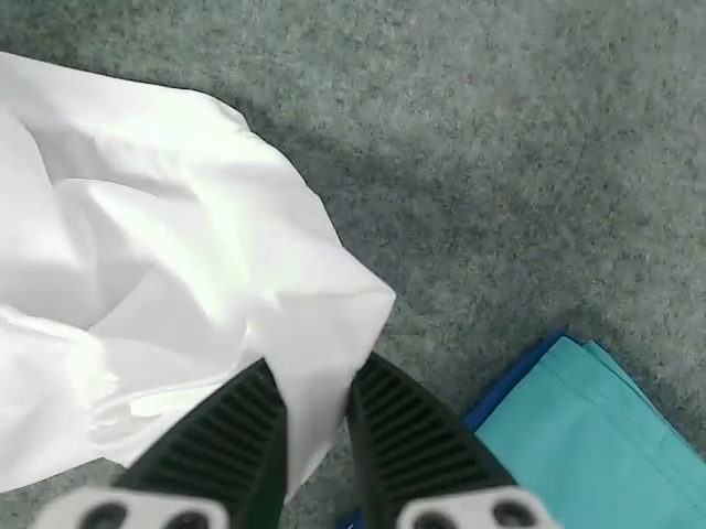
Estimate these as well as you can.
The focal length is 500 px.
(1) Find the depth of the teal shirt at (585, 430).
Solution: around 10 inches
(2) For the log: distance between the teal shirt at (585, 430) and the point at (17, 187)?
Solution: around 10 inches
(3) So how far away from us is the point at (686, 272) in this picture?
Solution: around 11 inches
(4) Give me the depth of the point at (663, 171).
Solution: around 11 inches
